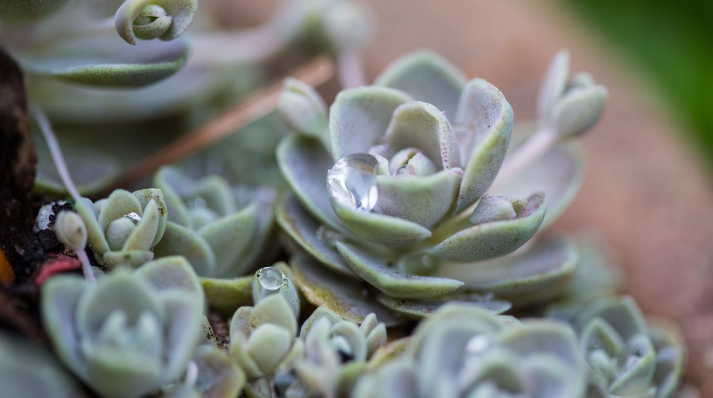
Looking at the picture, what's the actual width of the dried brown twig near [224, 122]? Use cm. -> around 0.2 centimeters
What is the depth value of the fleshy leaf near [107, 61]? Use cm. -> around 10.3 centimeters
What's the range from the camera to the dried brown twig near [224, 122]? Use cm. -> around 11.6 centimeters
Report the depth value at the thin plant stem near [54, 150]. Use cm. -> around 9.6 centimeters
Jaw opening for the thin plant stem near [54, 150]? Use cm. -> around 0.1 centimeters
